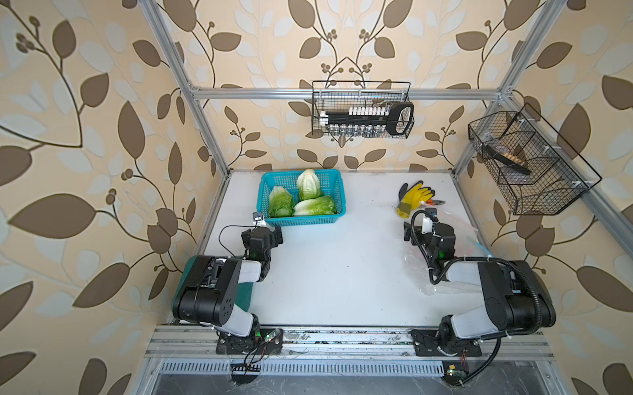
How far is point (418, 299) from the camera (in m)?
0.838
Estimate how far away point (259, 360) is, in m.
0.728
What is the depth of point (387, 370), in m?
0.711
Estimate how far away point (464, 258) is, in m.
0.632
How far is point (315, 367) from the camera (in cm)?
71.6
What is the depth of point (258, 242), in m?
0.727
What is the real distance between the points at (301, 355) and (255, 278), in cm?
29.1
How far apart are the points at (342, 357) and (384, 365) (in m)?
0.127
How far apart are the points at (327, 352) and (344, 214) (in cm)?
46.3
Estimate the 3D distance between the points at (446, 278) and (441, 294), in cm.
20.5
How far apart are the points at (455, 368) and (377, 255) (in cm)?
39.6
